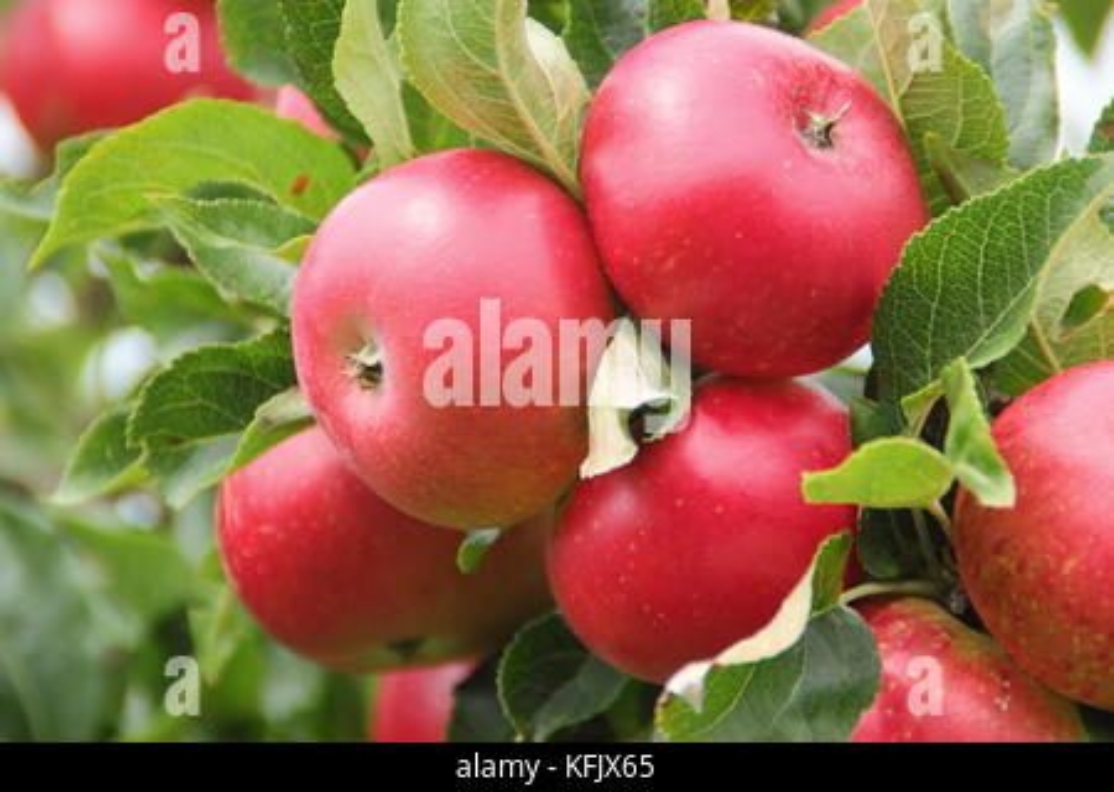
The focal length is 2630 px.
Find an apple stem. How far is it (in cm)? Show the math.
Pixel: (894, 590)
Endpoints: (840, 595), (944, 587)
Span in pixels = sqrt((944 - 840)**2 + (595 - 587)**2) = 104 px
Actual span ~ 2.0 cm
Depth = focal length * actual span / span in pixels = 2630 * 2.0 / 104 = 50.6 cm
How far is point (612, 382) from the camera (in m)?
0.484
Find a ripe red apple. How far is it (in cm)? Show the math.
Pixel: (461, 313)
Endpoints: (441, 154), (461, 525)
Span in pixels = sqrt((461 - 441)**2 + (525 - 154)**2) = 372 px
Actual span ~ 7.0 cm
Depth = focal length * actual span / span in pixels = 2630 * 7.0 / 372 = 49.5 cm
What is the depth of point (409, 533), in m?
0.577
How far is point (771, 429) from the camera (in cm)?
49.8
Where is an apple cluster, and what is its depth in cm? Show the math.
Pixel: (748, 417)
Endpoints: (318, 238), (1097, 587)
Span in pixels = sqrt((1097 - 318)**2 + (587 - 238)**2) = 854 px
Actual span ~ 16.0 cm
Depth = focal length * actual span / span in pixels = 2630 * 16.0 / 854 = 49.3 cm
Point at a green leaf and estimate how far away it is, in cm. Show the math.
Pixel: (194, 164)
Endpoints: (60, 194), (337, 147)
Span in pixels = sqrt((337 - 60)**2 + (194 - 147)**2) = 281 px
Actual span ~ 6.2 cm
Depth = focal length * actual span / span in pixels = 2630 * 6.2 / 281 = 58.0 cm
